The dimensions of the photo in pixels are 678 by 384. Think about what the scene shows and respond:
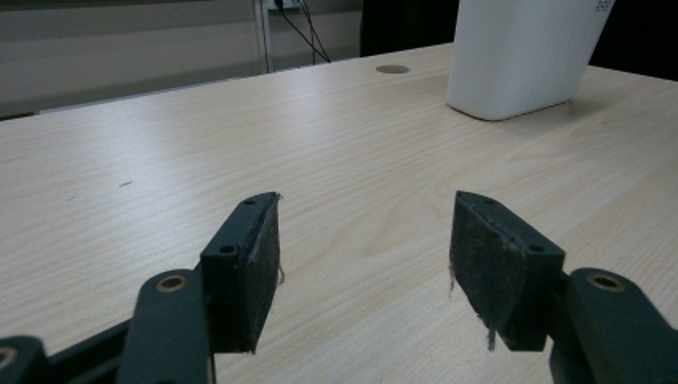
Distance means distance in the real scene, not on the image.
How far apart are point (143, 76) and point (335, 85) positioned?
4.213 ft

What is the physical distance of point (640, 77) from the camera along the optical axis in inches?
18.39

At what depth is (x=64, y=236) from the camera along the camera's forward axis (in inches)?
7.68

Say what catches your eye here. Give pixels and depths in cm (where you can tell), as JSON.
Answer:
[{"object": "white container", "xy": [525, 55], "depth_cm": 29.8}, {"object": "cable port", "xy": [392, 69]}]

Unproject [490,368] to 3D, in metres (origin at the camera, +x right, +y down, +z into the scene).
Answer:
(0.059, 0.069, 0.134)

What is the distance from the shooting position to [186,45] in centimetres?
142.0

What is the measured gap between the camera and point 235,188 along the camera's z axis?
23.8 cm

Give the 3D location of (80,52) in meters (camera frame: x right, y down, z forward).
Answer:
(-0.932, -0.506, 1.241)

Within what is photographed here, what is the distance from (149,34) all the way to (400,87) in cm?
130.5

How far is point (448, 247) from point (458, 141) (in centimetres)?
13.9

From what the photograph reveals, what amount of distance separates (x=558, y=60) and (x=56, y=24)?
4.952ft

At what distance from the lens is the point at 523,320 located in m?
0.072

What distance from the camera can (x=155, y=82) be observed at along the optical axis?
56.24 inches

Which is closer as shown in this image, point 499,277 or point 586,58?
point 499,277

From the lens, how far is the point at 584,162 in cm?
27.1

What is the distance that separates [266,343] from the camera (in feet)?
0.467

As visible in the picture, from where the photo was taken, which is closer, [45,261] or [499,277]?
[499,277]
